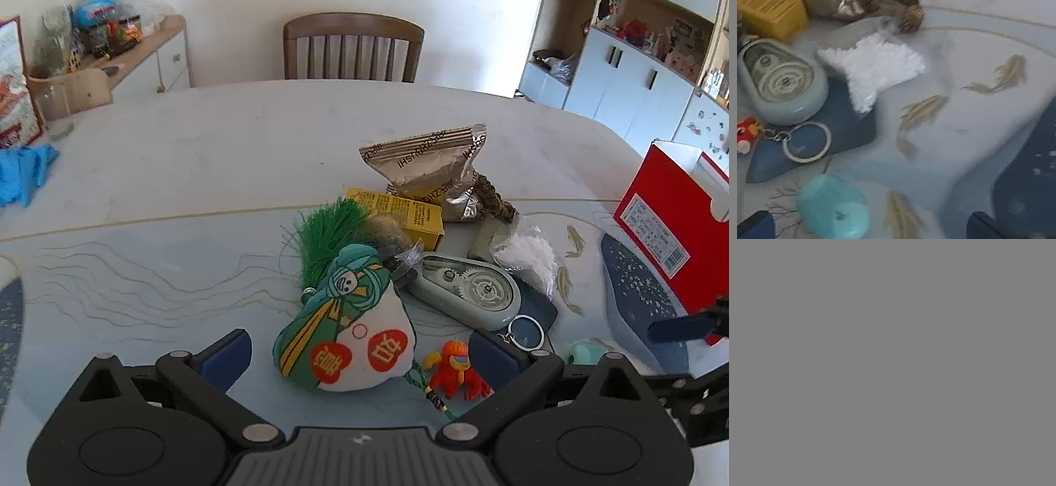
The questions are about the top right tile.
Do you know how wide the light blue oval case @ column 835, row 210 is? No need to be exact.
Roughly 40 millimetres.

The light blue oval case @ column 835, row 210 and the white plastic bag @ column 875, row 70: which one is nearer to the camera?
Closer: the light blue oval case

